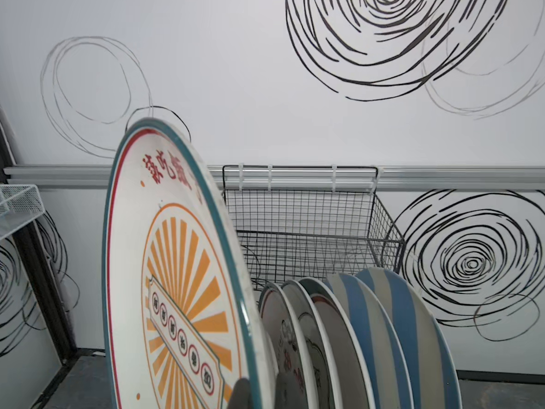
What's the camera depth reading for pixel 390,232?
0.572 metres
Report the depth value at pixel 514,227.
0.578 metres
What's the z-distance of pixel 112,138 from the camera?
0.564 metres
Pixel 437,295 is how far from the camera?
0.644 metres
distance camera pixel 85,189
0.613 metres
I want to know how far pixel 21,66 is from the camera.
0.522 metres
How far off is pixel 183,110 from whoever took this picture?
0.536 metres
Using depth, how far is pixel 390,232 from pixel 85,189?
0.597 metres
